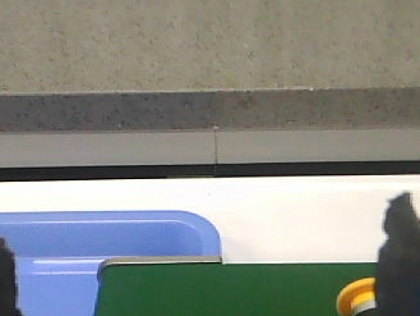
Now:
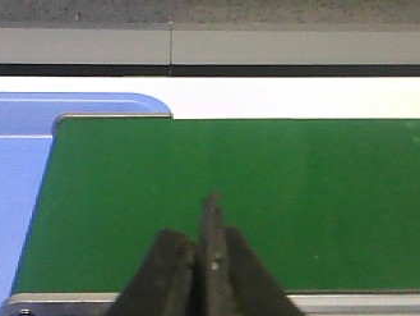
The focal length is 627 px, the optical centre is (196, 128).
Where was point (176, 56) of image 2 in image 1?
[222, 156]
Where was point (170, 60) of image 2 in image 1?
[215, 160]
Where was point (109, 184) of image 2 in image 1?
out of view
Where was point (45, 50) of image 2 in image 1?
[88, 154]
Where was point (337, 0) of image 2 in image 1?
[391, 102]
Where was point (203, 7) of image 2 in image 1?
[249, 111]
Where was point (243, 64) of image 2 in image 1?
[291, 162]
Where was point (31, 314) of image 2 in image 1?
out of view
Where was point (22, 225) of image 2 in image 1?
out of view
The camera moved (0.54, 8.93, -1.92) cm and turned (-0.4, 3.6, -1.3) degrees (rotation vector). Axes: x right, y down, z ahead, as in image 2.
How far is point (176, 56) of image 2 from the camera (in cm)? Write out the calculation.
In image 1: (222, 156)
Lens distortion: small
Without the rotation = (222, 156) rotated by (0.4, -3.6, 1.3) degrees = (182, 152)
Disparity in y = 152 - 56 = 96 px
Pixels from centre = 152 - 128 = 24 px
Depth = (focal length * move down - pixels from centre * move ahead) / disparity = (627 * 8.93 - 24 * (-1.92)) / 96 = (5599.11 - (-46.08)) / 96 = 5645.19 / 96 = 58.8 cm
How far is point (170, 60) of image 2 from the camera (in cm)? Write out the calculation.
In image 1: (215, 160)
Lens distortion: small
Without the rotation = (215, 160) rotated by (0.4, -3.6, 1.3) degrees = (175, 156)
Disparity in y = 156 - 60 = 96 px
Pixels from centre = 156 - 128 = 28 px
Depth = (focal length * move down - pixels from centre * move ahead) / disparity = (627 * 8.93 - 28 * (-1.92)) / 96 = (5599.11 - (-53.76)) / 96 = 5652.87 / 96 = 58.9 cm
